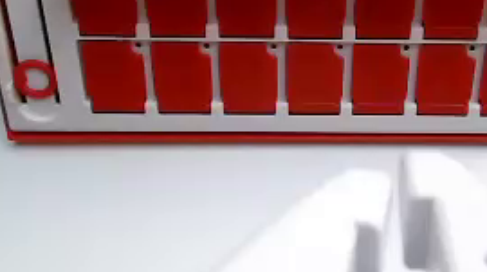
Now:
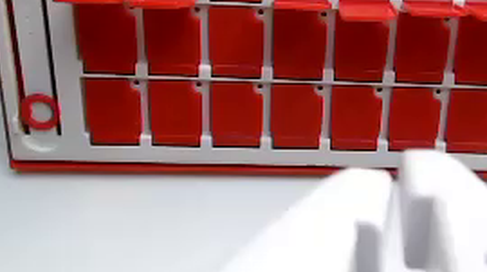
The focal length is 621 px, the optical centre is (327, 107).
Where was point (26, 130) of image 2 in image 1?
[22, 99]
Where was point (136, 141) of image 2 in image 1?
[141, 109]
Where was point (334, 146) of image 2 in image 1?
[357, 111]
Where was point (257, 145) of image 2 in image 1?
[272, 111]
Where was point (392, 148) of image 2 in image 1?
[421, 112]
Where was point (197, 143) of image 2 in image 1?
[207, 110]
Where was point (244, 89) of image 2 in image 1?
[256, 49]
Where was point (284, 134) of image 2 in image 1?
[301, 98]
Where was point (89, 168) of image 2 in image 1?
[92, 138]
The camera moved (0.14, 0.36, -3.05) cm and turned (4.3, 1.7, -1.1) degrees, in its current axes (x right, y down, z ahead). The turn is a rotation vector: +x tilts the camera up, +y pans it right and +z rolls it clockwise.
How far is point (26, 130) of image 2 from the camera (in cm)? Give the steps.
Match in image 1: (22, 99)
Lens distortion: small
Without the rotation = (22, 99) rotated by (-4.3, -1.7, 1.1) degrees = (-2, 140)
Shift in x = -2 - 26 = -28 px
Pixels from centre = -2 - 327 = -329 px
Depth = (focal length * move right - pixels from centre * move ahead) / shift = (621 * 0.14 - (-329) * (-3.05)) / (-28) = (86.94 - 1003.45) / (-28) = -916.51 / (-28) = 32.7 cm
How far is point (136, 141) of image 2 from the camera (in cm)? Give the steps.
Match in image 1: (141, 109)
Lens distortion: small
Without the rotation = (141, 109) rotated by (-4.3, -1.7, 1.1) degrees = (120, 152)
Shift in x = 120 - 136 = -16 px
Pixels from centre = 120 - 327 = -207 px
Depth = (focal length * move right - pixels from centre * move ahead) / shift = (621 * 0.14 - (-207) * (-3.05)) / (-16) = (86.94 - 631.35) / (-16) = -544.41 / (-16) = 34.0 cm
